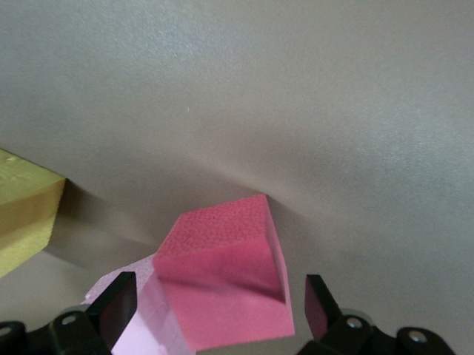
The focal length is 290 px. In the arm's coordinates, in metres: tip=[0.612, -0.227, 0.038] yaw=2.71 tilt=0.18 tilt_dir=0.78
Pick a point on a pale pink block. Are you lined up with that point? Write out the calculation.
Pale pink block: at (152, 333)
Going straight down, the gripper lands at: (221, 289)
Offset right in the image ~ -0.037 m
Offset up in the image ~ -0.018 m
Image right, in the arm's axes = (cos(yaw), sin(yaw)) = (cos(2.71), sin(2.71)) = (-0.908, 0.418)
Image up, in the arm's axes = (-sin(yaw), cos(yaw)) = (-0.418, -0.908)
Move = offset right * image right + offset up * image up = -0.037 * (-0.908, 0.418) + (-0.018) * (-0.418, -0.908) = (0.041, 0.001) m
Target = tip + move = (0.612, -0.227) + (0.041, 0.001) = (0.653, -0.226) m
Length of the move = sqrt(0.041**2 + 0.001**2) = 0.041 m
Lined up (within 0.02 m)? 0.041 >= 0.02, so no
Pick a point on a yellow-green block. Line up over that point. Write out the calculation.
Yellow-green block: at (30, 188)
Going straight down, the gripper lands at: (221, 289)
Offset right in the image ~ -0.116 m
Offset up in the image ~ 0.056 m
Image right, in the arm's axes = (cos(yaw), sin(yaw)) = (cos(2.71), sin(2.71)) = (-0.908, 0.418)
Image up, in the arm's axes = (-sin(yaw), cos(yaw)) = (-0.418, -0.908)
Move = offset right * image right + offset up * image up = -0.116 * (-0.908, 0.418) + 0.056 * (-0.418, -0.908) = (0.082, -0.099) m
Target = tip + move = (0.612, -0.227) + (0.082, -0.099) = (0.694, -0.326) m
Length of the move = sqrt(0.082**2 + (-0.099)**2) = 0.129 m
Lined up before the move (within 0.02 m)? 0.129 >= 0.02, so no
